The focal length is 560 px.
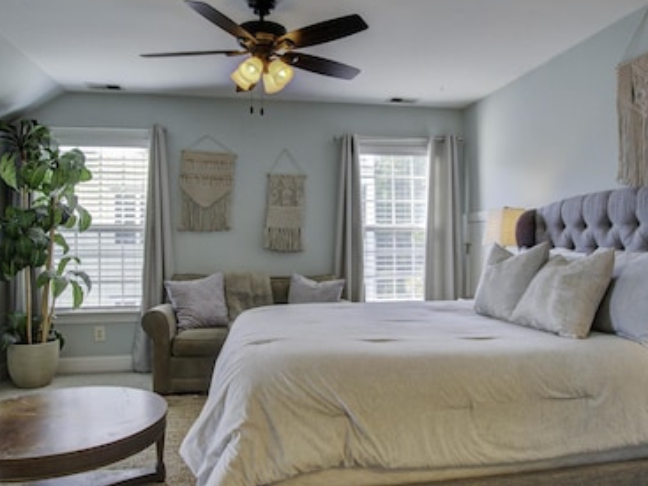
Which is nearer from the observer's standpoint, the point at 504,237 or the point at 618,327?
the point at 618,327

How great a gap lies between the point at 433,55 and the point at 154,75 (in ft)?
7.23

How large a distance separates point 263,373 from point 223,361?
0.48m

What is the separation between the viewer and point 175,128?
5122 millimetres

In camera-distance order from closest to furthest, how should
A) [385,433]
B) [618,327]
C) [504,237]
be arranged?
[385,433] → [618,327] → [504,237]

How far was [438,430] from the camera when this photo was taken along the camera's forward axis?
1880 mm

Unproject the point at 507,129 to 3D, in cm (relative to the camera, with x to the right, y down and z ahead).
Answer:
(155, -95, 462)

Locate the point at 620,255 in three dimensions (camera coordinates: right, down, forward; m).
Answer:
(1.45, 0.06, 2.67)

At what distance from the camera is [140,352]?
195 inches

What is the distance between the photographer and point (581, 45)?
3.59 meters

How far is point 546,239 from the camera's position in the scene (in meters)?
3.75

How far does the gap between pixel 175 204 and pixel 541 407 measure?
3.94m

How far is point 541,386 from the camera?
1951 mm

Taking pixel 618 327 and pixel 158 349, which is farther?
pixel 158 349

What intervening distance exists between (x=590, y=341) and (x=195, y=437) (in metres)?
1.55

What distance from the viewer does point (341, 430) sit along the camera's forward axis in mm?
1847

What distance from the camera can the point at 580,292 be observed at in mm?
2354

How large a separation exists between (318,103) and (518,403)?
3925mm

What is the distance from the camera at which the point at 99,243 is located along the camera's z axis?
5.16m

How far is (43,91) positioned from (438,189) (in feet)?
11.9

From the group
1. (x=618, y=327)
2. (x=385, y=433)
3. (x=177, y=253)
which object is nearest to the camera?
(x=385, y=433)

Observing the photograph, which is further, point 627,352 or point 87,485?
point 87,485

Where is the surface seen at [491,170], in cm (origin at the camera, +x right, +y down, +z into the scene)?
(150, -65, 491)
